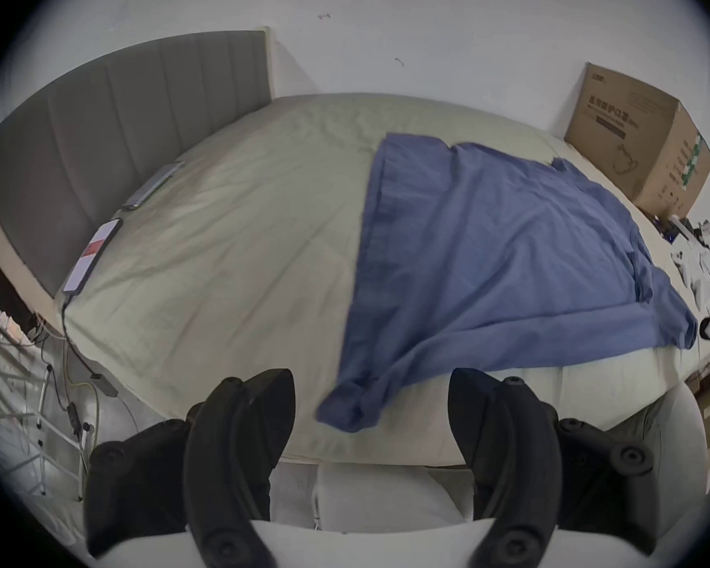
Operator: So is the spot at pixel column 561, row 375 further from the camera than 9.4cm, would you say? Write 1 for yes and 0 for no.
Robot: 1
Operator: What distance separates the spot at pixel column 212, row 332 from the camera?
Robot: Roughly 18cm.
Operator: Checking: how far is the spot at pixel column 456, row 82 from my camera right now?
Robot: Its depth is about 72cm.
Operator: So how far away from us is the spot at pixel column 519, row 116 in this picture?
Robot: 75cm, roughly.
Operator: What is the distance between the spot at pixel column 519, row 116 and the spot at pixel column 348, row 268, measured point to point?
Robot: My estimate is 123cm.
